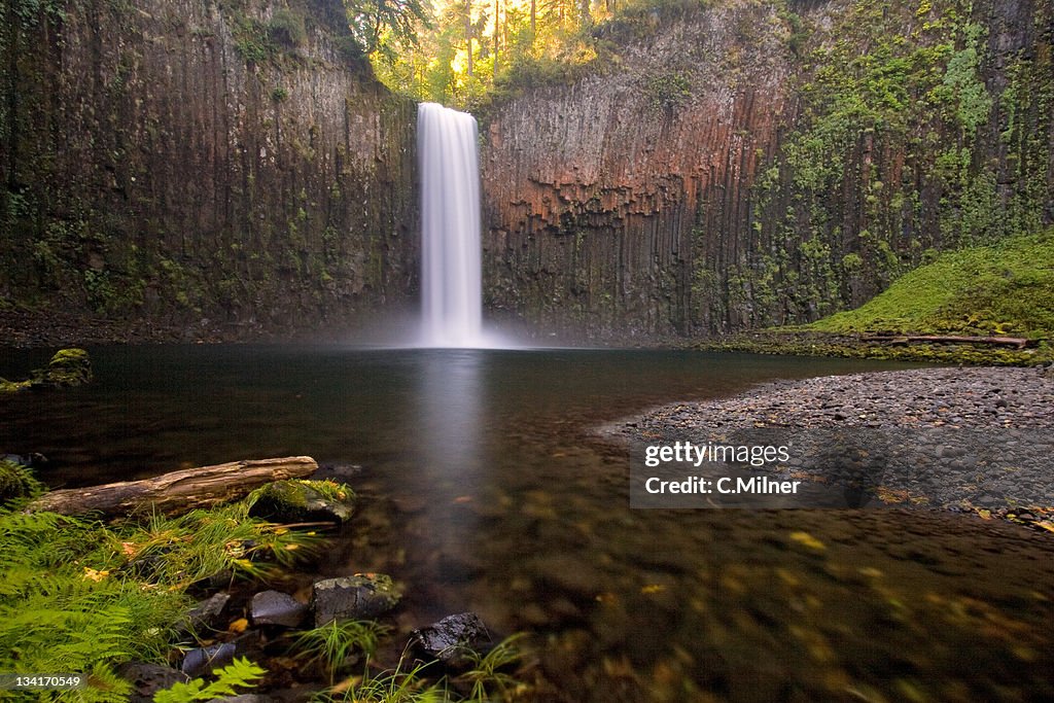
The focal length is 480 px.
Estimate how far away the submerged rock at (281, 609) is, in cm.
219.3
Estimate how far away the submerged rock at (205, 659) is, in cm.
185.7
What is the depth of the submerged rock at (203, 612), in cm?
213.5
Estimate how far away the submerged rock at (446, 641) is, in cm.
205.3
